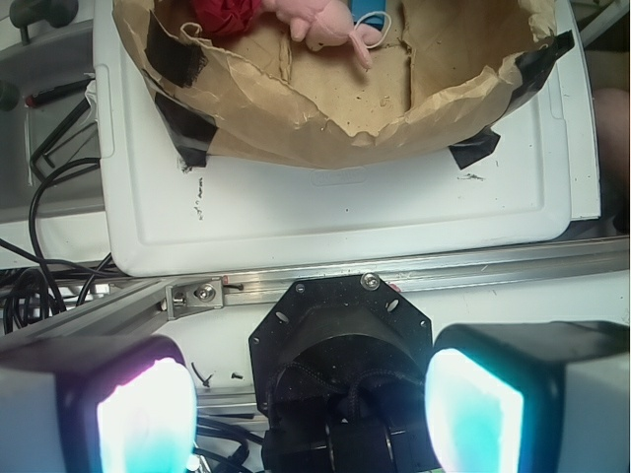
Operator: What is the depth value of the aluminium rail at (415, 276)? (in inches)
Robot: About 11.6 inches
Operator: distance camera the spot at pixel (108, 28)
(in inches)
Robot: About 11.2 inches
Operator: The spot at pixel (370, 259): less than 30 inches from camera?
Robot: Yes
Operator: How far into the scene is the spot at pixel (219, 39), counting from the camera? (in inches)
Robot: About 11.0 inches
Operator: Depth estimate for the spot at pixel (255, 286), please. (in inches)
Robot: About 11.8 inches
